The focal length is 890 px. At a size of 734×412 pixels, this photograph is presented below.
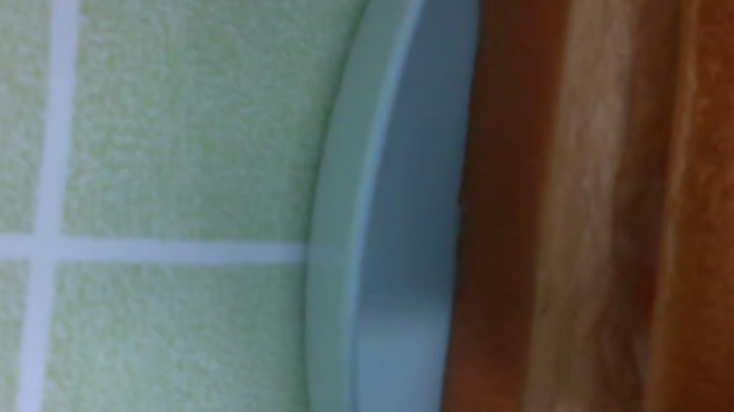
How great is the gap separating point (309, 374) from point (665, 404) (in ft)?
0.157

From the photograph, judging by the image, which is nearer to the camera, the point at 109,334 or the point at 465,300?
the point at 109,334

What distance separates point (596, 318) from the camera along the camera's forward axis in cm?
12.7

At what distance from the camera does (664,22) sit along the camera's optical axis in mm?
123

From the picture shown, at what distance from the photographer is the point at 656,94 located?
4.90 inches

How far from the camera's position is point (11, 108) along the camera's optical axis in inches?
3.68

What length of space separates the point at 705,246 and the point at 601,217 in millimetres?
15

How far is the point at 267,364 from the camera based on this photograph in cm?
11.8

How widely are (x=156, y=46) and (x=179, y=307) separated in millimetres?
31

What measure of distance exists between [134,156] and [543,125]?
54 millimetres

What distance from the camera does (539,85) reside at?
12.2 centimetres

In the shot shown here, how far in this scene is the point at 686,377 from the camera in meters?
0.115

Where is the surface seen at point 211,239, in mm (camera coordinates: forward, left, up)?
(110, 19, -4)

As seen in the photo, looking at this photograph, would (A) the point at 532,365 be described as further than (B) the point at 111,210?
Yes

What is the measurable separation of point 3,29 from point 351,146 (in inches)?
1.64

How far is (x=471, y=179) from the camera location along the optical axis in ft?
0.430

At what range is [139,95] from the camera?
102 mm

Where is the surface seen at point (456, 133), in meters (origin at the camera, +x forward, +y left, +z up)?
(0.132, -0.013, 0.011)

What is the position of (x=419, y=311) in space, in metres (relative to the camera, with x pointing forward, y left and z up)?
(0.132, -0.008, -0.016)
